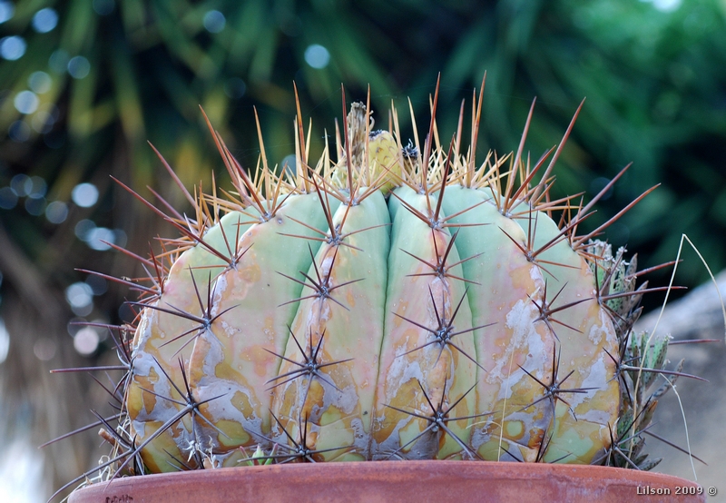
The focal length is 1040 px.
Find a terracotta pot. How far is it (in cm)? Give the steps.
Location: (396, 484)
Opposite edges: (73, 493), (695, 484)
Apparent size = sqrt((695 - 73)**2 + (493 - 484)**2) = 622 px
Actual size ~ 24.7 cm
Distance from the camera = focal length * actual size / apparent size = 1040 * 24.7 / 622 = 41.3 cm
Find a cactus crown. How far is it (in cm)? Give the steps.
Location: (383, 317)
Opposite edges: (115, 330), (637, 308)
Apparent size = sqrt((637 - 115)**2 + (330 - 308)**2) = 522 px
Actual size ~ 23.2 cm
Distance from the camera = focal length * actual size / apparent size = 1040 * 23.2 / 522 = 46.2 cm
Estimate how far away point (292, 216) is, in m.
0.480
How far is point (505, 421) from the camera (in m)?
0.451
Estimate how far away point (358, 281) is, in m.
0.452
